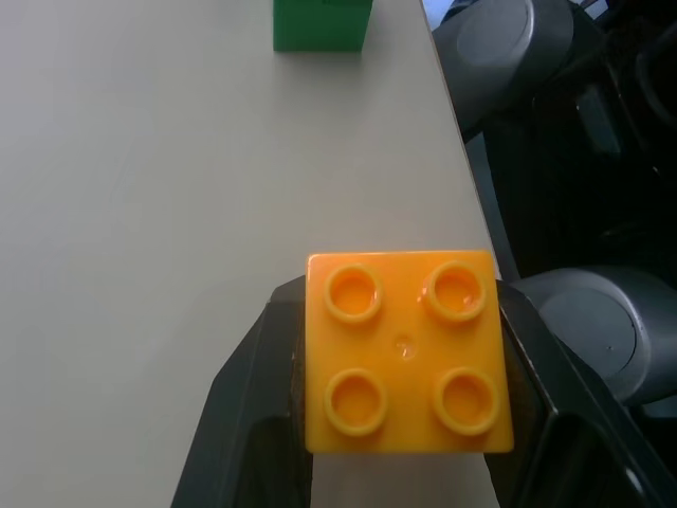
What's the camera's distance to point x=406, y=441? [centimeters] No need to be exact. 7 centimeters or so.
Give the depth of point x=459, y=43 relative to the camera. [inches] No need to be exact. I'd estimate 13 inches.
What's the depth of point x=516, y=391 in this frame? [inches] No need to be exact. Roughly 3 inches.
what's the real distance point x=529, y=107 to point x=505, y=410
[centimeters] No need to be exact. About 31 centimeters, straight-line.
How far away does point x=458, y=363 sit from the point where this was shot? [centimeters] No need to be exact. Somewhere near 7 centimeters.
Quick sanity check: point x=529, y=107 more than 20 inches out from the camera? No.
